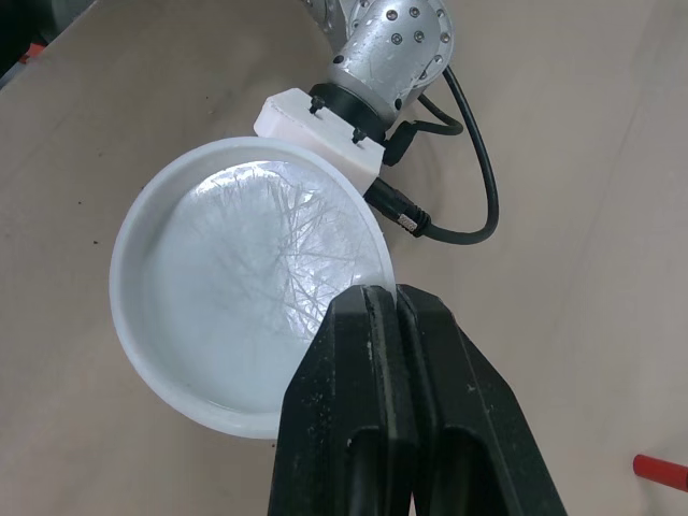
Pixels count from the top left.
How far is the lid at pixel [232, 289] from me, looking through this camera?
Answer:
Along the camera's viewing axis, the lid at pixel [232, 289] is 110 millimetres out.
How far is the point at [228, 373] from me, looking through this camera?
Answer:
Along the camera's viewing axis, the point at [228, 373] is 107 millimetres out.
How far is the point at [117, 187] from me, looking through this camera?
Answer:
Along the camera's viewing axis, the point at [117, 187] is 221 millimetres out.
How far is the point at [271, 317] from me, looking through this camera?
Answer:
Along the camera's viewing axis, the point at [271, 317] is 110 millimetres out.
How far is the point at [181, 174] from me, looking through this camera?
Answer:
Along the camera's viewing axis, the point at [181, 174] is 104 millimetres out.
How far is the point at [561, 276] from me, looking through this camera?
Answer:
Along the camera's viewing axis, the point at [561, 276] is 347 millimetres out.
